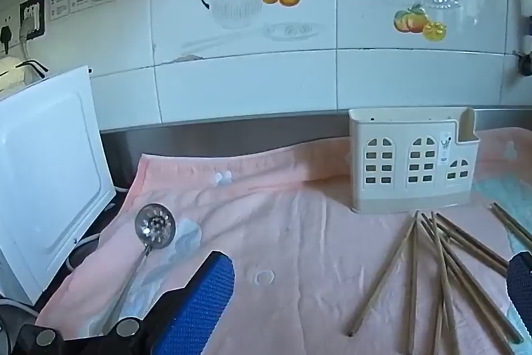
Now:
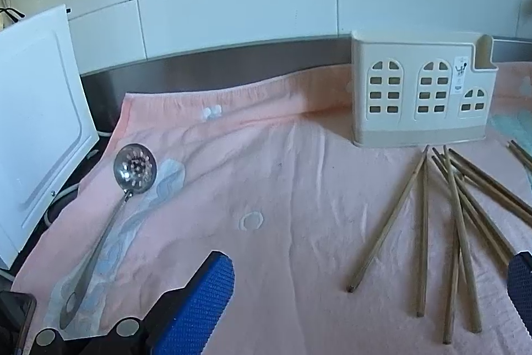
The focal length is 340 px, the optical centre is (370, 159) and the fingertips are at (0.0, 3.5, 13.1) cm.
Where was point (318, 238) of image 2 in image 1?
[322, 293]
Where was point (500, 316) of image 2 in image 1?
[478, 354]
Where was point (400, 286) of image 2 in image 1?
[392, 332]
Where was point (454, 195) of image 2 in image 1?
[439, 255]
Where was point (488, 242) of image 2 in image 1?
[469, 294]
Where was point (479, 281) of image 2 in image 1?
[460, 326]
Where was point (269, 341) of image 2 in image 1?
out of view
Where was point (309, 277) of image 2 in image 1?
[316, 325]
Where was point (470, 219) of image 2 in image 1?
[453, 275]
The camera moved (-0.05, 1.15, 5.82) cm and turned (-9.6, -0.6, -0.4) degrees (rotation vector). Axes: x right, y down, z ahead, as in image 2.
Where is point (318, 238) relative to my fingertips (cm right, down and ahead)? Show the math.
In image 1: (322, 293)
Lens distortion: small
Without the rotation = (322, 293) rotated by (9.6, 0.6, 0.4) degrees = (327, 230)
Disparity in x = 327 − 318 = 9 px, too small to triangulate
Depth ≈ 31.0 cm
Right of the camera ≈ -4.9 cm
Down from the camera ≈ 7.4 cm
Offset = (right, down, depth) − fingertips = (-4.9, 7.4, 31.0) − (0.0, 3.5, 13.1) = (-4.9, 3.9, 17.9) cm
Between the fingers? no
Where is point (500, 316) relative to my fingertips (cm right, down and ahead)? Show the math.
In image 1: (478, 354)
Lens distortion: too large to triangulate
Depth ≈ 23.7 cm
Right of the camera ≈ 10.4 cm
Down from the camera ≈ 12.5 cm
Offset = (right, down, depth) − fingertips = (10.4, 12.5, 23.7) − (0.0, 3.5, 13.1) = (10.4, 9.0, 10.6) cm
Between the fingers? no
